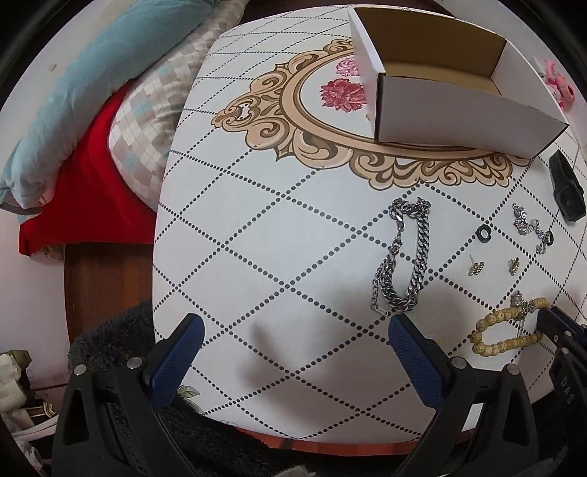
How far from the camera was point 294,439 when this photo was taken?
13.8 centimetres

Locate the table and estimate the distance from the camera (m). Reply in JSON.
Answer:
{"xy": [256, 220], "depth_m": 0.169}

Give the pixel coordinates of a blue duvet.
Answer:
[84, 84]

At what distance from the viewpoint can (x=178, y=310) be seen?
178 millimetres

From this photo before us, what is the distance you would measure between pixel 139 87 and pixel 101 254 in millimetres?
1027

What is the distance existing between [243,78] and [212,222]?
176 mm

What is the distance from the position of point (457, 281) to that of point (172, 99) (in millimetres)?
405

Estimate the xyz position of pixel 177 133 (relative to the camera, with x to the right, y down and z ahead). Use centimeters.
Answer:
(-13.7, -13.4, 21.1)

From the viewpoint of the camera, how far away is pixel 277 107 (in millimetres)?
180

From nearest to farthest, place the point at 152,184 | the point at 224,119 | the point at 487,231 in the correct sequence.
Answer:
the point at 487,231, the point at 224,119, the point at 152,184

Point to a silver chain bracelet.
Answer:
(403, 257)

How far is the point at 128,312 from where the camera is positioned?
0.219 m

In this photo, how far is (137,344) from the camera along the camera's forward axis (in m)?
0.179

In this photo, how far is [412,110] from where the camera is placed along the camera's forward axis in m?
0.108

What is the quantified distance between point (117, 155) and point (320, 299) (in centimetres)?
31.6

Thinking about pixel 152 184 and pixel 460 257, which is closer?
pixel 460 257

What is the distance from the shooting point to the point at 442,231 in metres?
0.133

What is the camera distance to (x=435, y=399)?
5.6 cm

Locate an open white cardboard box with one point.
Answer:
(440, 77)

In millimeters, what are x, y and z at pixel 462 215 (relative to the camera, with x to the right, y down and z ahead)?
(122, -25, 130)

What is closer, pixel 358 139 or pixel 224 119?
pixel 358 139
